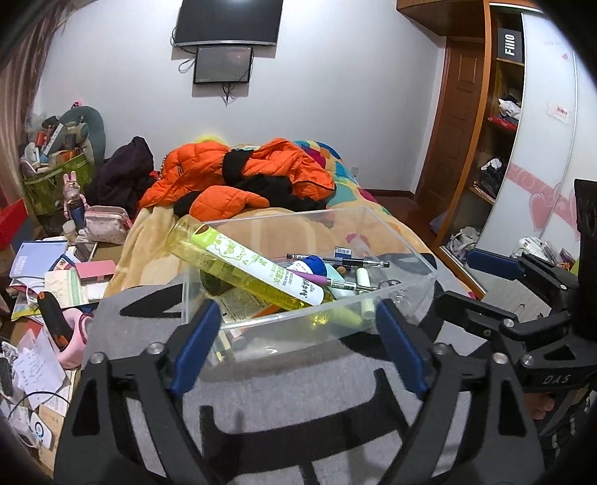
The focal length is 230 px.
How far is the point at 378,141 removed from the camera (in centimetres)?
197.8

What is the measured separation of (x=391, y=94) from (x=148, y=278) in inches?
89.51

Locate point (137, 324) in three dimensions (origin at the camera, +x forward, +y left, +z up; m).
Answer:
(0.209, 0.190, -0.099)

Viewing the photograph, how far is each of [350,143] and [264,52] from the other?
1103 mm

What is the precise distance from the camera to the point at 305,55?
1.326 m

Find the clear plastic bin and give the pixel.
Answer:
(403, 295)

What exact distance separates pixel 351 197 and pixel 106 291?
86.7cm

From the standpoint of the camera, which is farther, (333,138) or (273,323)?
(333,138)

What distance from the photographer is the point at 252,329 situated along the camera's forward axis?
170mm

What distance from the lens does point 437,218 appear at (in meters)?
1.764

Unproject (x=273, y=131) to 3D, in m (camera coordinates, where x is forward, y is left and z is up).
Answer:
(1.653, 0.201, 0.866)

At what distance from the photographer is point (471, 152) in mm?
1050

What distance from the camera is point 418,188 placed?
230.9 cm

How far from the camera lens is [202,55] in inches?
41.93

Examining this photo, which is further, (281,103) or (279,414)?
(281,103)

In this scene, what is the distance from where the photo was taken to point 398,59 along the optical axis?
147.3cm

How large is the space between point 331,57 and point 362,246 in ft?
5.900

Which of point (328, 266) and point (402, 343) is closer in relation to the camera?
point (402, 343)
